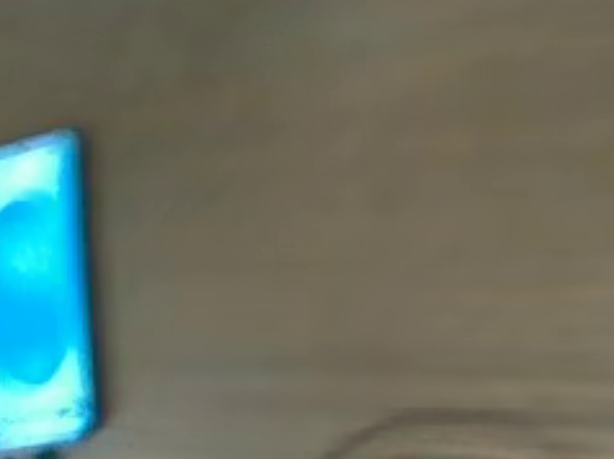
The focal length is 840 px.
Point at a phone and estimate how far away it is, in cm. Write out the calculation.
Pixel: (24, 184)
Endpoints: (17, 143), (36, 447)
Size in the image = √((36 − 17)² + (447 − 143)²) = 305 px
Real size ≈ 16.2 cm
Distance from the camera = focal length × real size / size in the image = 840 × 16.2 / 305 = 44.6 cm
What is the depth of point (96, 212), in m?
0.445
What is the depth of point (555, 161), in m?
0.371
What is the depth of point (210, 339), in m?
0.412
